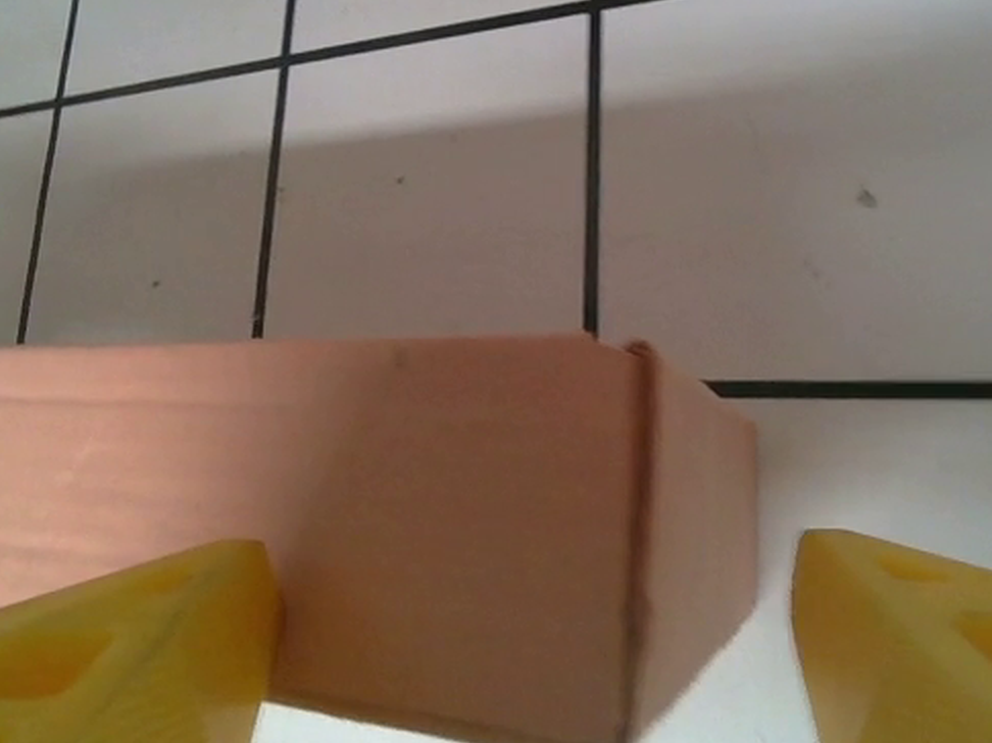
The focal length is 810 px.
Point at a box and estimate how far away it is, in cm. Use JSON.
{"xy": [503, 527], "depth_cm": 8.4}
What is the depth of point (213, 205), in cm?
24.9
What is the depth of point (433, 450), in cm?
9.0
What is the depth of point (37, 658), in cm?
7.2
